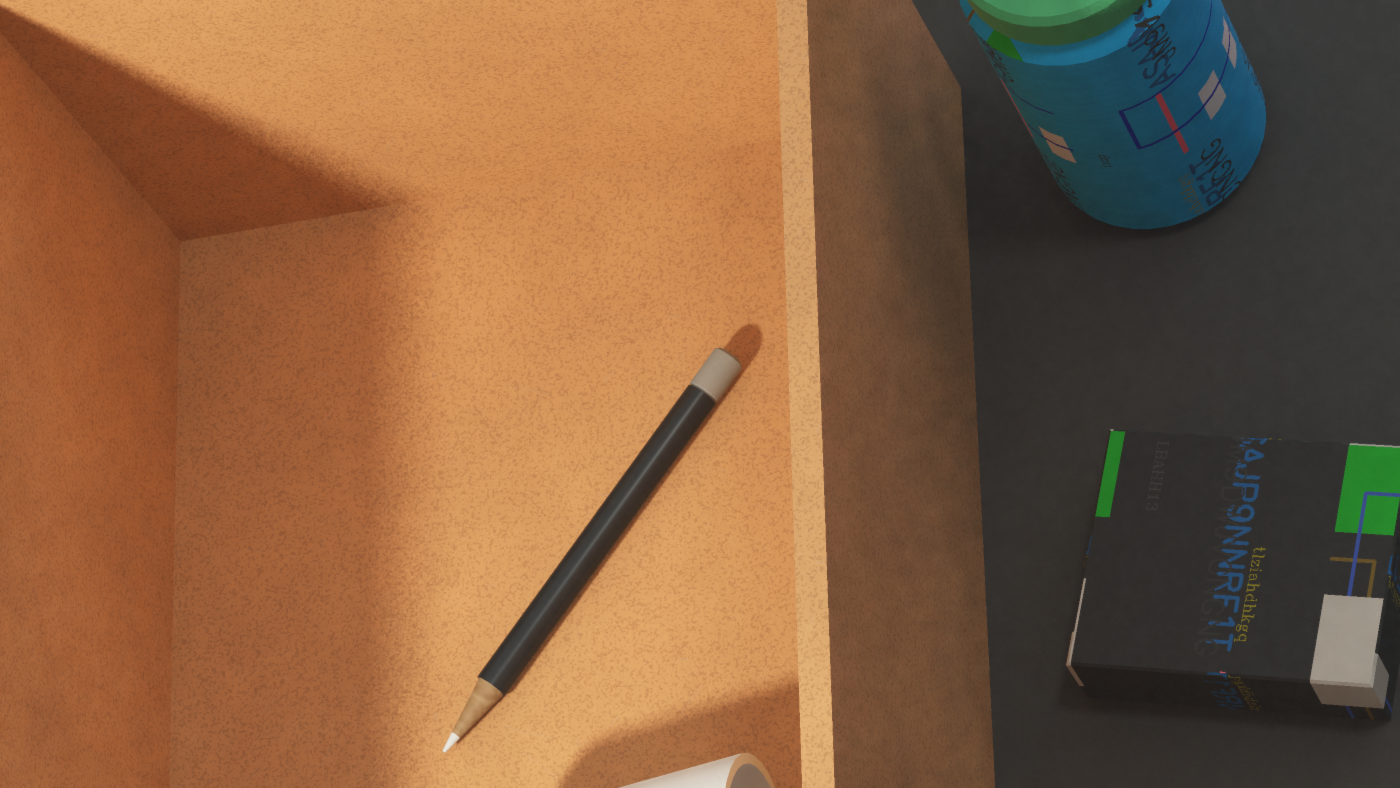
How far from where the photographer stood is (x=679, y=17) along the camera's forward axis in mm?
1665

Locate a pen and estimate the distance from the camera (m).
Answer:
(598,537), 1.682 m

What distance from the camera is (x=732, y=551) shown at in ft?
5.502

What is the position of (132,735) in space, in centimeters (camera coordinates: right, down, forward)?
(-16.7, 10.0, 167.9)

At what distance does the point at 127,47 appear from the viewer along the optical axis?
1674 mm

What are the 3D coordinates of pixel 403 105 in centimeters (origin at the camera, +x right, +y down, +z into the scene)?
(-8.9, -8.6, 170.8)

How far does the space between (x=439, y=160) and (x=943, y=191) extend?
0.535 feet

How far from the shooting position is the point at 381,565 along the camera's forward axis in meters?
1.711

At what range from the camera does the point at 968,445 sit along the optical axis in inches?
65.27

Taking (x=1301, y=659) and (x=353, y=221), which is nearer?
(x=1301, y=659)

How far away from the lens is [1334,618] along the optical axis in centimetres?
158.4

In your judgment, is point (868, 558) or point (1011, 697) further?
point (1011, 697)

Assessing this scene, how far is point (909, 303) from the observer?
1.613m

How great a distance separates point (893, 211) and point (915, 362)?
0.141 feet

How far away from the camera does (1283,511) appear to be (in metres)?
1.602

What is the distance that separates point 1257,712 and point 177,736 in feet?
1.078

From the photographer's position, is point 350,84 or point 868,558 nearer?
point 868,558

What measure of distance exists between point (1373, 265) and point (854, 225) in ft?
0.587
